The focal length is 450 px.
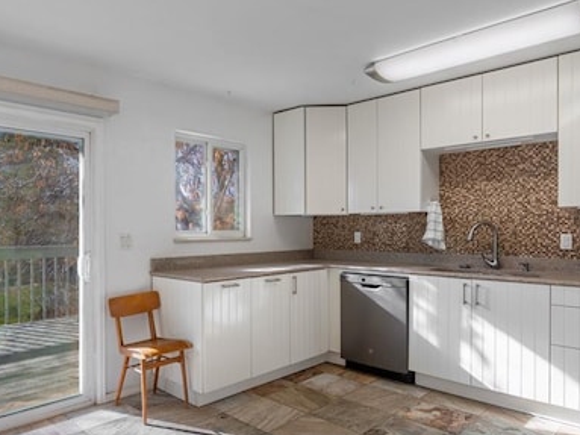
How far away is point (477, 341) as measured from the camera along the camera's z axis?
335cm

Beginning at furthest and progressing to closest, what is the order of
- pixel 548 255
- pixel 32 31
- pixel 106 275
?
pixel 548 255, pixel 106 275, pixel 32 31

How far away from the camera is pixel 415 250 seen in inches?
169

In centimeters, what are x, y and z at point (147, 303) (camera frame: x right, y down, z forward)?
(-105, 63, 320)

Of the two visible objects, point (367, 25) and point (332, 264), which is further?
point (332, 264)

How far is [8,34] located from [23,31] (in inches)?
4.4

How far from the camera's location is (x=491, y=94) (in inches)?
139

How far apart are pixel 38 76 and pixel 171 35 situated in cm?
93

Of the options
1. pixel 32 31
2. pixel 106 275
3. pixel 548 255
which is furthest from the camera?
pixel 548 255

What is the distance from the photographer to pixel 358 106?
4.27 m

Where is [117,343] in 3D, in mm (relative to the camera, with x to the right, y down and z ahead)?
(-1261, 915, 3134)

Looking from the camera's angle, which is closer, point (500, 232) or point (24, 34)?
point (24, 34)

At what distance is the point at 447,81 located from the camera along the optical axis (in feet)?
12.3

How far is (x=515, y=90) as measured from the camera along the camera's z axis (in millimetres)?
3437

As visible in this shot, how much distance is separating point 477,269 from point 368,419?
156 cm

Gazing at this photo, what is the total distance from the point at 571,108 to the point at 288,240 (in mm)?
2508

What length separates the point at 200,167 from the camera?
395 cm

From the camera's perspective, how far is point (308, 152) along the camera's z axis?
14.2 ft

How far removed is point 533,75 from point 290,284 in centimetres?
224

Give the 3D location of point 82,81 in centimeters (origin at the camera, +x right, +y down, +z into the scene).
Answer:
(-143, -94, 297)

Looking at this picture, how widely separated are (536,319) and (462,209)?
3.82 feet

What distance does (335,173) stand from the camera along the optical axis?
4332mm

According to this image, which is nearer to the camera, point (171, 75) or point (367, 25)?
point (367, 25)
